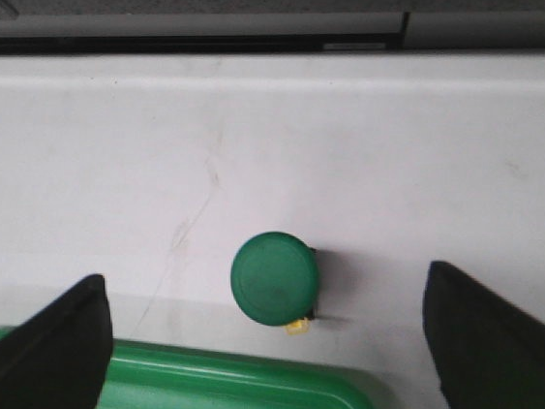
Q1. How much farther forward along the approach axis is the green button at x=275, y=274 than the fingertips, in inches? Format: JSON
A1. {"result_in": 2.9}

